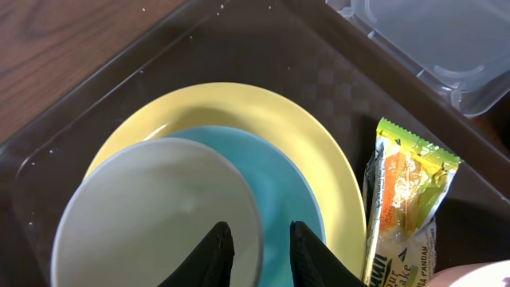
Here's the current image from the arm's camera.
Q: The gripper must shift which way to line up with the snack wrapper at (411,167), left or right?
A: right
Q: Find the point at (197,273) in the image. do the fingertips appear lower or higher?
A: higher
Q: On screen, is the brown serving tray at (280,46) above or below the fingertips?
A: above
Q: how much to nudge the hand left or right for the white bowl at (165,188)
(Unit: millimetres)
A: 43 mm to the left
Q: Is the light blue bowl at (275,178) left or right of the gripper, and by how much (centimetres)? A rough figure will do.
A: 1 cm to the right
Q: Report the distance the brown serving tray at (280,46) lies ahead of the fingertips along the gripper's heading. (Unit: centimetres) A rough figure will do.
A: 15 cm
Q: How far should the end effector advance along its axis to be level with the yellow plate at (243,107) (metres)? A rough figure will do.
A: 0.10 m
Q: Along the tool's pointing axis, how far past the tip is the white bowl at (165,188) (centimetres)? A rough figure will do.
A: 3 cm
